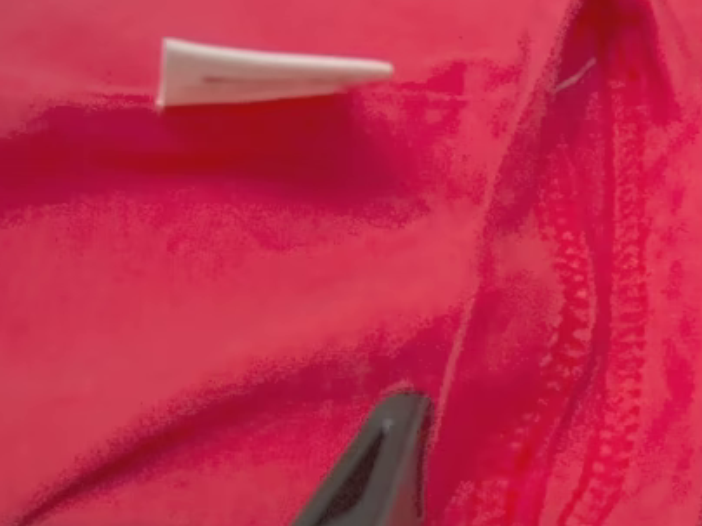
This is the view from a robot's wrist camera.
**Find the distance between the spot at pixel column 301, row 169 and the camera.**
The camera is 14.3 centimetres from the spot at pixel column 301, row 169.

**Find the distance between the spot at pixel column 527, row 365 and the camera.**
The camera is 11.1 centimetres from the spot at pixel column 527, row 365.

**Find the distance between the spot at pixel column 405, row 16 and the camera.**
The camera is 17.1 centimetres from the spot at pixel column 405, row 16.

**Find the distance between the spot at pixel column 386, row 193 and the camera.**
The camera is 13.8 centimetres from the spot at pixel column 386, row 193.

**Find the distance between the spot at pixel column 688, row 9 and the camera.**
The camera is 14.5 centimetres from the spot at pixel column 688, row 9.

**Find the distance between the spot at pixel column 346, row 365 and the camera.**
The camera is 11.8 centimetres from the spot at pixel column 346, row 365.

